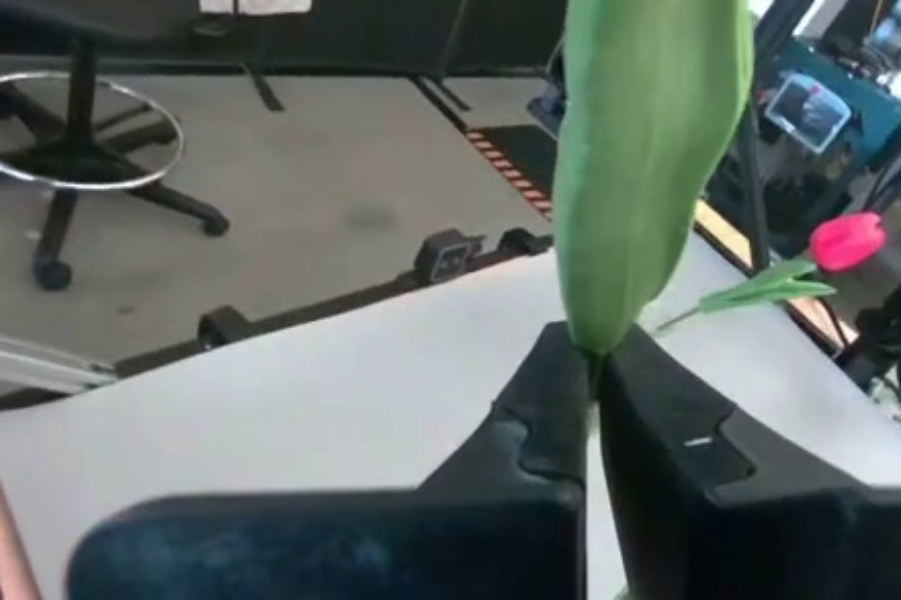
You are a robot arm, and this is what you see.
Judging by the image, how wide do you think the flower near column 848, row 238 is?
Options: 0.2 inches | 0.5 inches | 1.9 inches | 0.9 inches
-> 1.9 inches
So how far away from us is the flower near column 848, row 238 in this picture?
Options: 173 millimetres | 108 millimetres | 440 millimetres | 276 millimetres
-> 440 millimetres
